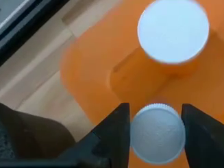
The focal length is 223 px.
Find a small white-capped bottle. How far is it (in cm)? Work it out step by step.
Location: (156, 133)
Endpoints: (157, 103), (157, 164)
Size in the image = 164 - 103 = 61 px
Actual size: about 2.7 cm
Depth = focal length * actual size / size in the image = 223 * 2.7 / 61 = 9.9 cm
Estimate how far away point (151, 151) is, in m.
0.099
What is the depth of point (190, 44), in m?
0.135
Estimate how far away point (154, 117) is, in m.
0.099
